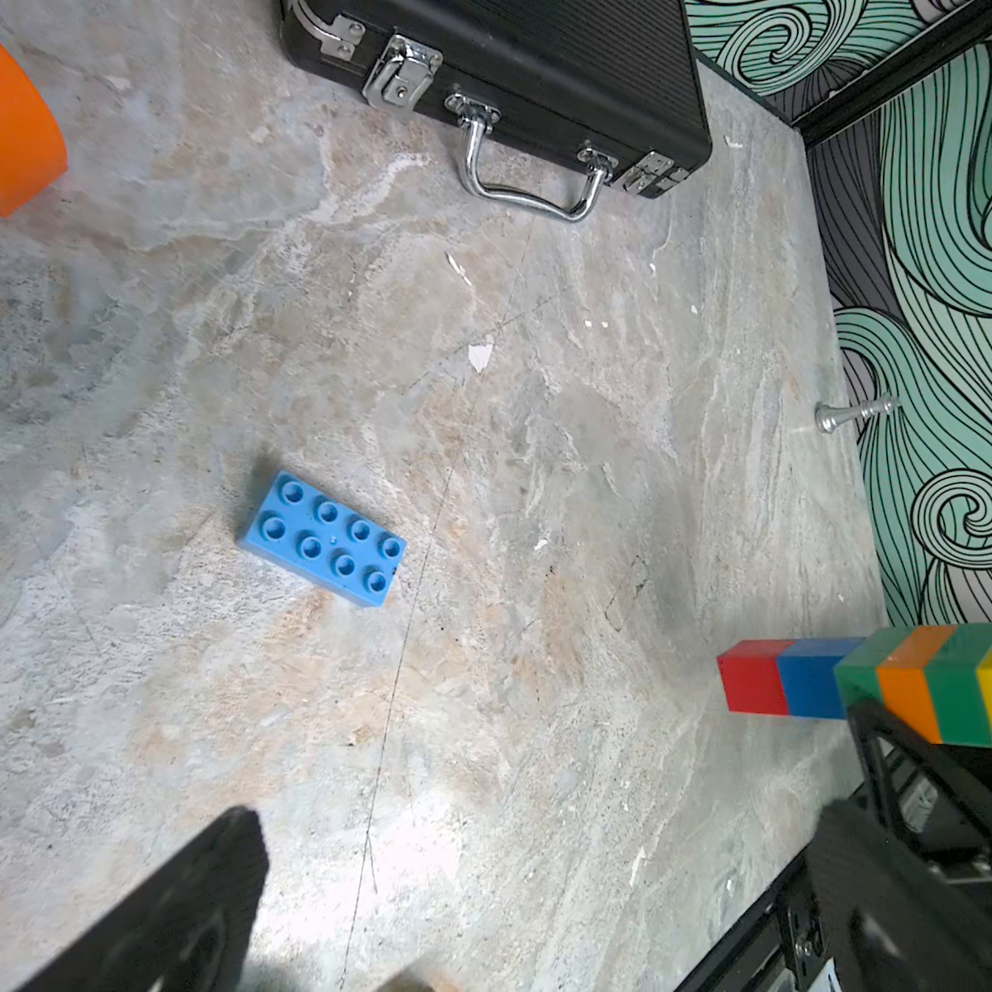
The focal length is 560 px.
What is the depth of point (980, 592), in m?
0.671
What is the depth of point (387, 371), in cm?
29.3
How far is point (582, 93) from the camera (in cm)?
33.3
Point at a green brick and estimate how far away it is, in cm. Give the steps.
Location: (953, 670)
Opposite edges: (957, 744), (966, 624)
Apparent size = sqrt((966 - 957)^2 + (744 - 624)^2) = 120 px
Physical size ≈ 5.3 cm
Depth = focal length * physical size / apparent size = 560 * 5.3 / 120 = 24.7 cm
